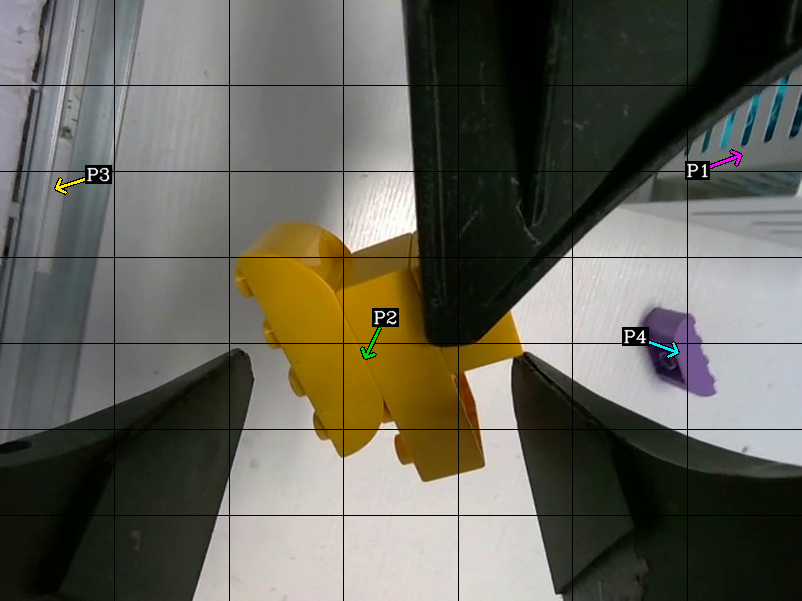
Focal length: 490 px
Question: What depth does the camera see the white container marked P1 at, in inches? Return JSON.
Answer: {"value_in": 9.8}

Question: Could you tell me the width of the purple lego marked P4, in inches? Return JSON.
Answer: {"value_in": 1.4}

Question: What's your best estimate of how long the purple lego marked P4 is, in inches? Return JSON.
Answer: {"value_in": 2.4}

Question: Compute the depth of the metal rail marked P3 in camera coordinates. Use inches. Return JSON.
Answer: {"value_in": 10.3}

